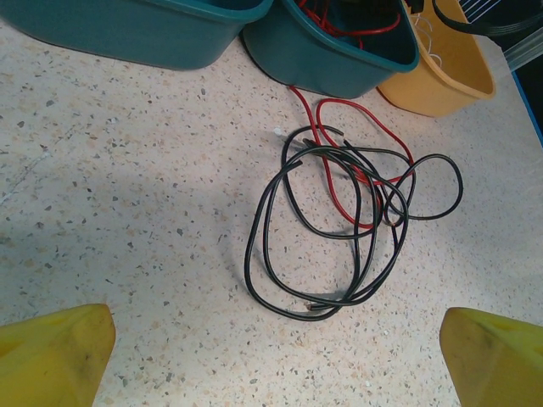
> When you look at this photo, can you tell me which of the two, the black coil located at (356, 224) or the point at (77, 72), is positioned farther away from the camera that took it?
The black coil located at (356, 224)
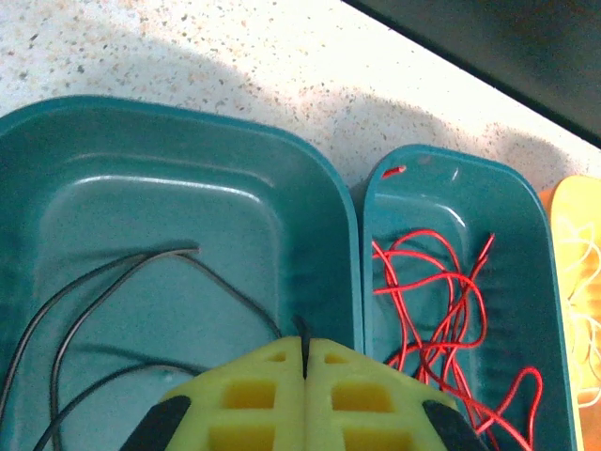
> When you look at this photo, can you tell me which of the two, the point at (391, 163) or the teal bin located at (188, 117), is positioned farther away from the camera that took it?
The point at (391, 163)
